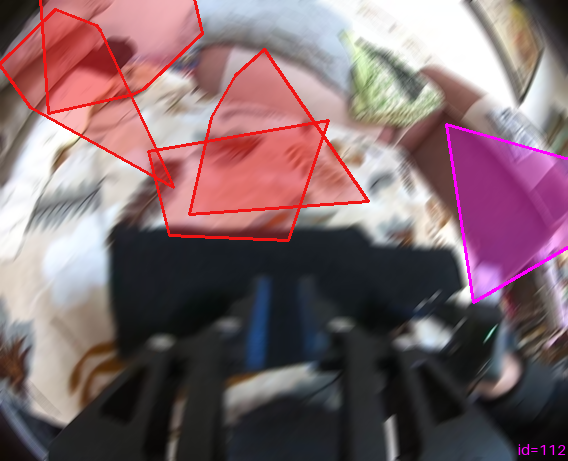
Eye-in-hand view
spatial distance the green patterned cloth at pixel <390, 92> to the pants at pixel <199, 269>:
78 cm.
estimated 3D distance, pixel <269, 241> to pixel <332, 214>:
16 cm.
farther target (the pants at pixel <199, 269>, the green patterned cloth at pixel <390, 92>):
The green patterned cloth.
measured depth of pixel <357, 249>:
28 cm.
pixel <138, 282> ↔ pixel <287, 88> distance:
66 cm.
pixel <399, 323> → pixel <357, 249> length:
12 cm.
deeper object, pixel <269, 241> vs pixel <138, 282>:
Pixel <269, 241>.
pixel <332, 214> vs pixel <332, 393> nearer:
Pixel <332, 393>.
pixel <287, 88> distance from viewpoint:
58 cm.
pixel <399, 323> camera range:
25 cm.
